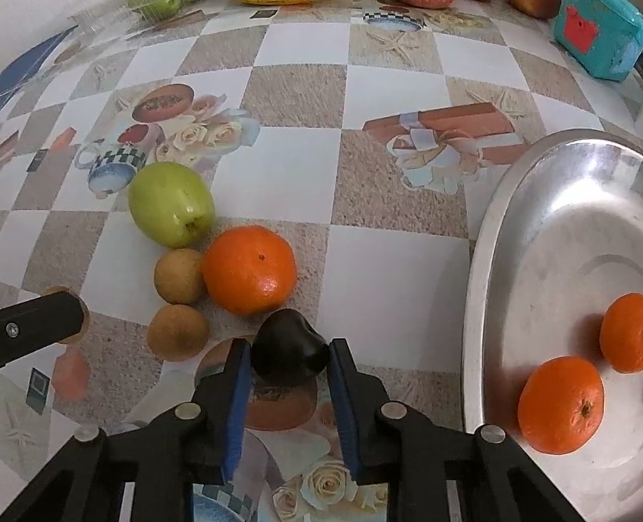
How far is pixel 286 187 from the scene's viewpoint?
16.4 cm

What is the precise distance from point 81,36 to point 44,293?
420 millimetres

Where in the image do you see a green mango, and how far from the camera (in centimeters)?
(170, 203), 12.9 centimeters

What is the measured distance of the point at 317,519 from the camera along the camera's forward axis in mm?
105

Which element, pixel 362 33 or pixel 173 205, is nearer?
pixel 173 205

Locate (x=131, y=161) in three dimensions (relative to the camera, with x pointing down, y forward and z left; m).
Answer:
(-0.065, 0.183, 0.121)

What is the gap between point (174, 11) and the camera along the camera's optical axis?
264 mm

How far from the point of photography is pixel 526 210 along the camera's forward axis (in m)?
0.130

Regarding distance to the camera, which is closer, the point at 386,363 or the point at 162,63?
the point at 386,363

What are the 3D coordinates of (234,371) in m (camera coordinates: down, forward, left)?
(0.035, 0.097, 0.027)

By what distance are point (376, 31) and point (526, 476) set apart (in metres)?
0.274

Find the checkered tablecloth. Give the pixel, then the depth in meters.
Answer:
[304,156], 0.170 meters

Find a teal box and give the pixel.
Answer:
[600, 26]

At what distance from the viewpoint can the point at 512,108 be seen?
0.175m

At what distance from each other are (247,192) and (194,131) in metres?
0.065

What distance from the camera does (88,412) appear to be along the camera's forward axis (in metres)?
0.124

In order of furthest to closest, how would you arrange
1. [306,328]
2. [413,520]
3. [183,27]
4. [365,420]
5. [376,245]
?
[183,27], [376,245], [306,328], [365,420], [413,520]

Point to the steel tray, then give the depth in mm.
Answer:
(532, 194), 129 mm

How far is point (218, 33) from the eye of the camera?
23.0 cm

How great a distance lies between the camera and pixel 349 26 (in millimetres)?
216

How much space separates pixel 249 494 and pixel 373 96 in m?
0.217
